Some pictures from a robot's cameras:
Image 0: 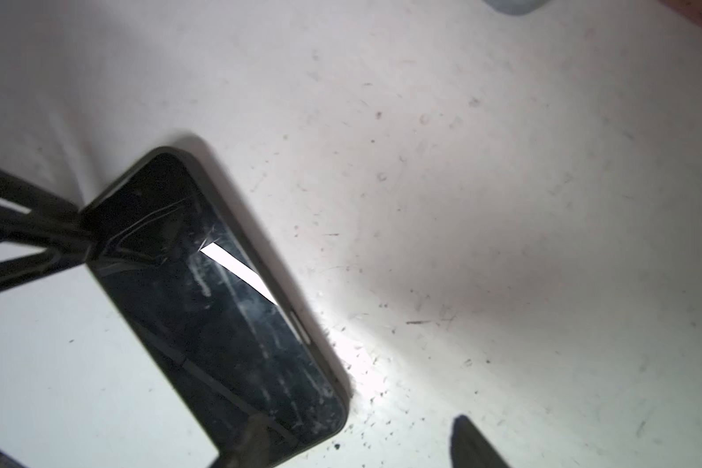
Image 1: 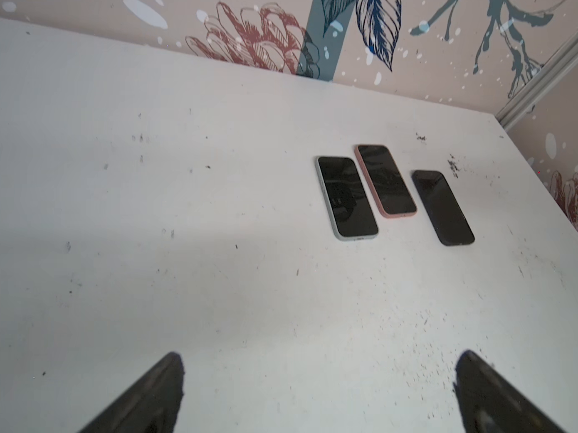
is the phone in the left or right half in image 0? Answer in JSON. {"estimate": "left"}
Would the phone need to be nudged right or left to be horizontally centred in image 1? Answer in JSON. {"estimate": "left"}
